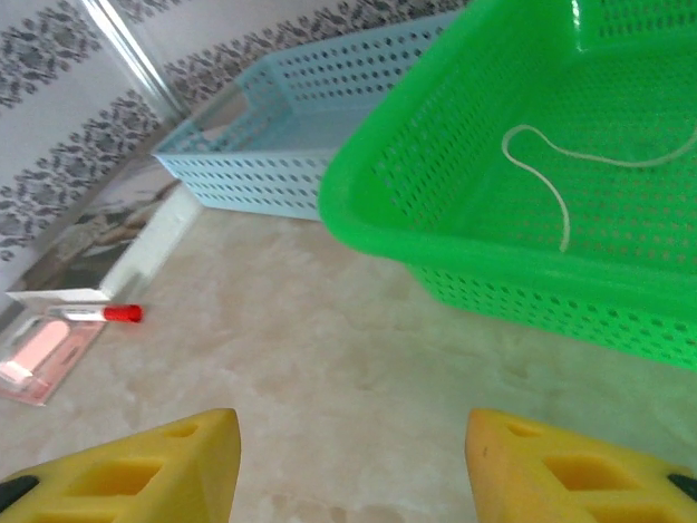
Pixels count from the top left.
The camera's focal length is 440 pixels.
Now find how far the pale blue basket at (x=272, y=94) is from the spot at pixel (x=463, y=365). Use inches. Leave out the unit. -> 17.9
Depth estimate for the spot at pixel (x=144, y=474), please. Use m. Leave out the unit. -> 0.071
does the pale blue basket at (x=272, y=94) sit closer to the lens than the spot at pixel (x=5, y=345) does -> no
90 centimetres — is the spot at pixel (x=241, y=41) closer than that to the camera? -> yes
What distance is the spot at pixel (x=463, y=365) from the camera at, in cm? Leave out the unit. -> 24.2
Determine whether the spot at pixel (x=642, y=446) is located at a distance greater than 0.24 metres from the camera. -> no
